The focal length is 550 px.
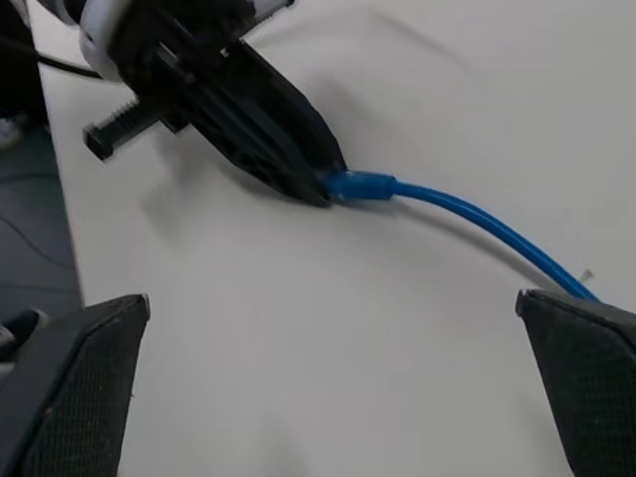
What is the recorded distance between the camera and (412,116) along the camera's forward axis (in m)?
0.258

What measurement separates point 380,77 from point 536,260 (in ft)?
0.451

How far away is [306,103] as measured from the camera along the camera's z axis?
0.233m

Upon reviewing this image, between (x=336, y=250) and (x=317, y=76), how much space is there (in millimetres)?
123

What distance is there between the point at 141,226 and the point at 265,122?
0.239 feet

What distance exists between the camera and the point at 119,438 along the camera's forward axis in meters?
0.083

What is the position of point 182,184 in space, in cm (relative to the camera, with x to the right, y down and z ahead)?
(-6.4, -2.5, 25.5)

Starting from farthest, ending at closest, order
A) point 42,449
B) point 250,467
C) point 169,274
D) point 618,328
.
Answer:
point 169,274, point 250,467, point 618,328, point 42,449

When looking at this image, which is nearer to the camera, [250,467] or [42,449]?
[42,449]

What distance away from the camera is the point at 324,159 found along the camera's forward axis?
0.756 ft

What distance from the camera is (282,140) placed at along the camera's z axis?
227 millimetres

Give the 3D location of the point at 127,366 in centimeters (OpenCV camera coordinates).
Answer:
(-3.2, 2.1, 8.9)

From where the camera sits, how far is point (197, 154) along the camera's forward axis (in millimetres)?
268

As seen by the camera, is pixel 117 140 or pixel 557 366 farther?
pixel 117 140

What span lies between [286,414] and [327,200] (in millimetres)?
91

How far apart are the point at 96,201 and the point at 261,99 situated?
96 mm

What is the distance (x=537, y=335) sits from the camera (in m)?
0.101

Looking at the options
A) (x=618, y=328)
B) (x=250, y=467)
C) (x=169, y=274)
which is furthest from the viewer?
(x=169, y=274)

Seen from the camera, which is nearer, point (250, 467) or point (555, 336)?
point (555, 336)

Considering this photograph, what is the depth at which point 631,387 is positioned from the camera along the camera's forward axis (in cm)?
7.3

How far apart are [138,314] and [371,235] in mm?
131

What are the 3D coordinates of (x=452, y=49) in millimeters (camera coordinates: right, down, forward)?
(68, -97, 291)

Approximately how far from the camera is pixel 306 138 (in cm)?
23.1
